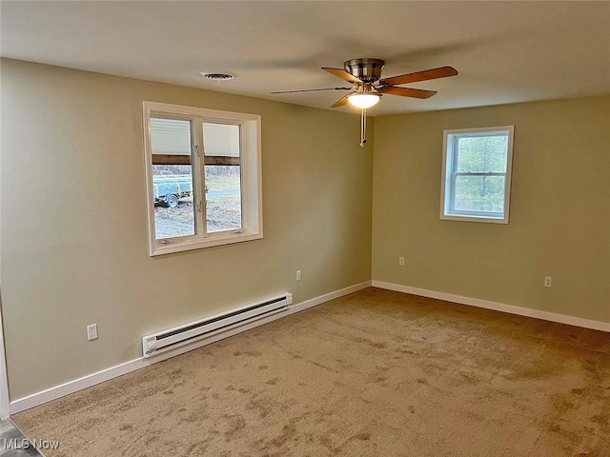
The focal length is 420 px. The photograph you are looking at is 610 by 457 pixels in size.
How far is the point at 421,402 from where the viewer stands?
2.91m

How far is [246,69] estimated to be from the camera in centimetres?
295

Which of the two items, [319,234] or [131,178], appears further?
[319,234]

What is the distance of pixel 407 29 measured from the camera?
7.01 ft

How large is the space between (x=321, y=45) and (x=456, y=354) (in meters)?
2.77

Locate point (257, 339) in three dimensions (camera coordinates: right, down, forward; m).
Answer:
(-0.45, 1.06, 4.03)

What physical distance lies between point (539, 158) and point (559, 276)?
1255 millimetres

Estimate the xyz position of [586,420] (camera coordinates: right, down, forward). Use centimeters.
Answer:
(178, 121, 267)

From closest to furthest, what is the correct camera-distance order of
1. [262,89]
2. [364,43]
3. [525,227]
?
1. [364,43]
2. [262,89]
3. [525,227]

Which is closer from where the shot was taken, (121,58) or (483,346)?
(121,58)

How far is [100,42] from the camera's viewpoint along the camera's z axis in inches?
91.6

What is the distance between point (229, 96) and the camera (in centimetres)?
390

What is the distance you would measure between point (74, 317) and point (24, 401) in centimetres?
60

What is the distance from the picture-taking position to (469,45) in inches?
94.3

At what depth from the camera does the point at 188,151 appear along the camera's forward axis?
12.4 feet

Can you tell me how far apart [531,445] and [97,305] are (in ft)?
9.95

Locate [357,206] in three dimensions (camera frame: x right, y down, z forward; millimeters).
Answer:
(694, -294, 5551)

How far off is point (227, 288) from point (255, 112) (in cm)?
173

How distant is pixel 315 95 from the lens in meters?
3.96

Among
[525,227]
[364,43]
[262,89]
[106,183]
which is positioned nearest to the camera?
[364,43]

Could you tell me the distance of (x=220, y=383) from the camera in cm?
318

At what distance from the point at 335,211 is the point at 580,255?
2631mm

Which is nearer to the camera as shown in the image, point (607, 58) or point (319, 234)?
point (607, 58)
